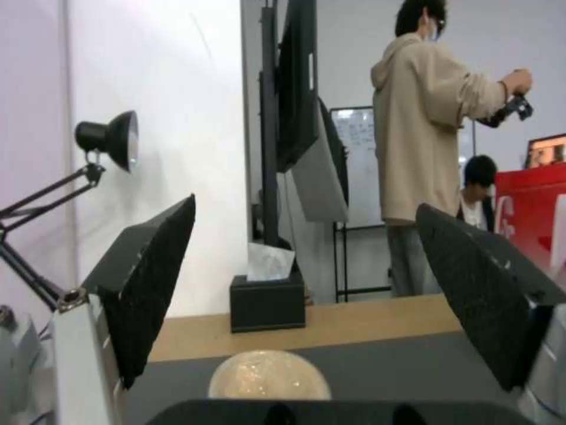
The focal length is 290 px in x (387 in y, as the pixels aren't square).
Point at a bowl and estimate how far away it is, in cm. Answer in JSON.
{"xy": [270, 374], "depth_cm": 44.7}
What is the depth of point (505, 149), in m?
3.23
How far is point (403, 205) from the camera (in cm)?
134.9
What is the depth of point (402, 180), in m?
1.35
